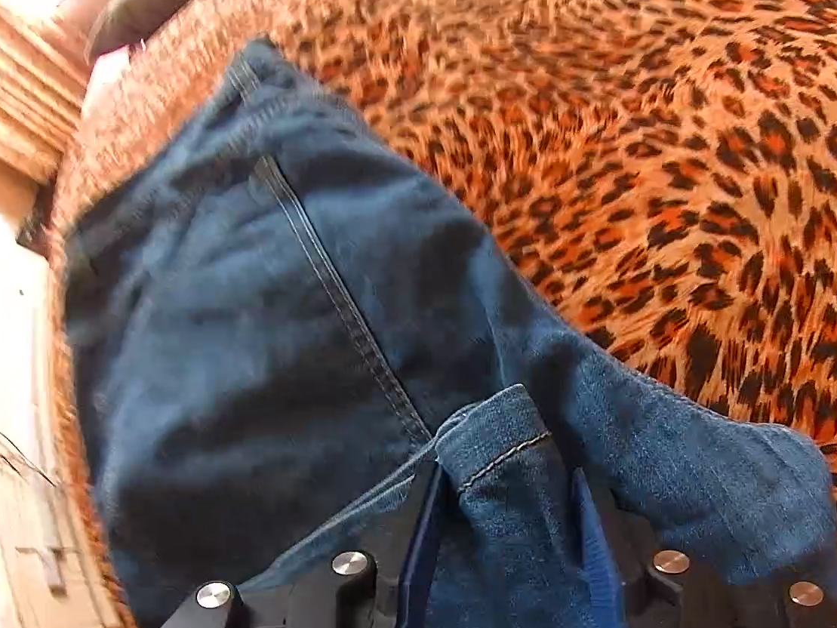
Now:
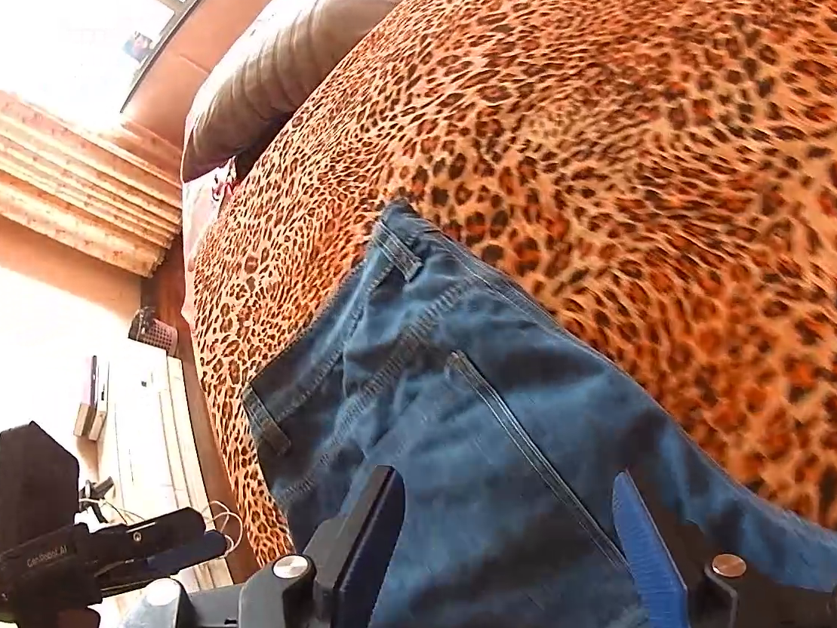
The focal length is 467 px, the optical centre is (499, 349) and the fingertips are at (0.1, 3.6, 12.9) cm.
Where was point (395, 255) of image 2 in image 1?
[241, 81]
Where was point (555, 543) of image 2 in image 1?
[331, 382]
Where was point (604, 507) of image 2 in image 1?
[394, 339]
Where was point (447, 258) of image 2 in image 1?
[287, 79]
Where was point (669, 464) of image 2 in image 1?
[479, 289]
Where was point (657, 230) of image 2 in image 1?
[519, 72]
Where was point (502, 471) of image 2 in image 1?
[281, 282]
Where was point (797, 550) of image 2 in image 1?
[655, 418]
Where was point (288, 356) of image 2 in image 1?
[116, 192]
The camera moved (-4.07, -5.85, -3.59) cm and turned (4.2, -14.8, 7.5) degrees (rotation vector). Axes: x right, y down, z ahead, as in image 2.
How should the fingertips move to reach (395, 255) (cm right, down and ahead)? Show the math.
In image 1: (241, 81)
Lens distortion: too large to triangulate
Depth ~ 27.7 cm
Right of the camera ~ -6.4 cm
Down from the camera ~ -5.7 cm
Offset = (right, down, depth) - fingertips = (-6.4, -5.7, 27.7) - (0.1, 3.6, 12.9) = (-6.5, -9.3, 14.8) cm
Would closing now pinch that exact spot? no
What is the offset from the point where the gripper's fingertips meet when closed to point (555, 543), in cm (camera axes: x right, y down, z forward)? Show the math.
In image 1: (331, 382)
Lens distortion: too large to triangulate
Depth ~ 18.5 cm
Right of the camera ~ 2.4 cm
Down from the camera ~ 8.3 cm
Offset = (right, down, depth) - fingertips = (2.4, 8.3, 18.5) - (0.1, 3.6, 12.9) = (2.3, 4.7, 5.6) cm
Would closing now pinch that exact spot? no
